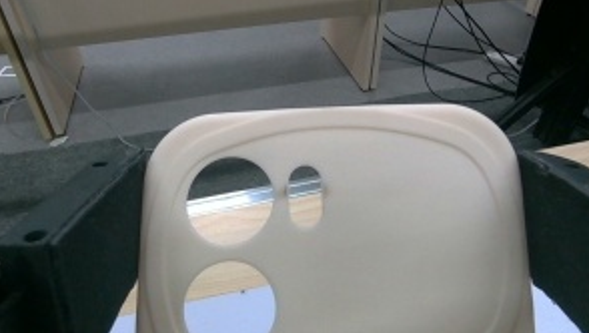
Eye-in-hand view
Q: Tell me the distance from the camera to the cream phone case at (389, 239). Reply in plain English.
A: Roughly 0.094 meters.
Q: Which of these is closer to the viewer: point (213, 273) or point (437, 51)? Reply in plain English.
A: Point (213, 273).
Q: between point (269, 39) and point (517, 263) which is further from camera
Reply in plain English.
A: The farther one is point (269, 39).
